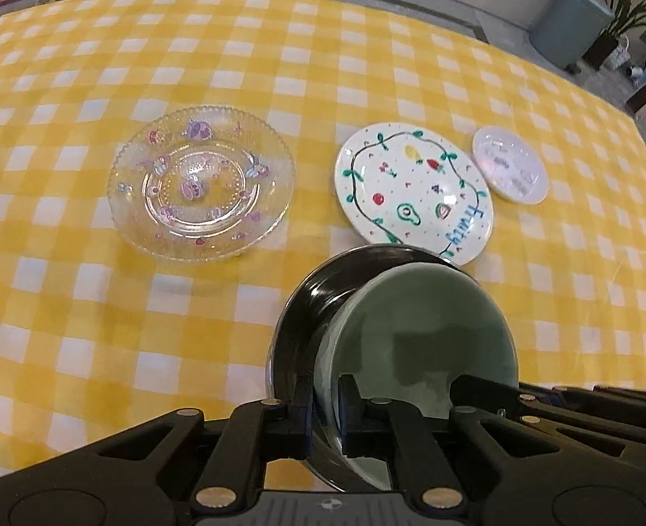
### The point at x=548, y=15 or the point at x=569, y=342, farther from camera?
The point at x=548, y=15.

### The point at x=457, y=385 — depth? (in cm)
Approximately 17.5 cm.

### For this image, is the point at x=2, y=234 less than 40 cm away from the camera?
Yep.

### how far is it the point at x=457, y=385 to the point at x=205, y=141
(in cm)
Approximately 27.1 cm.

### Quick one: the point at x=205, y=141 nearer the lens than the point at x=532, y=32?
Yep.

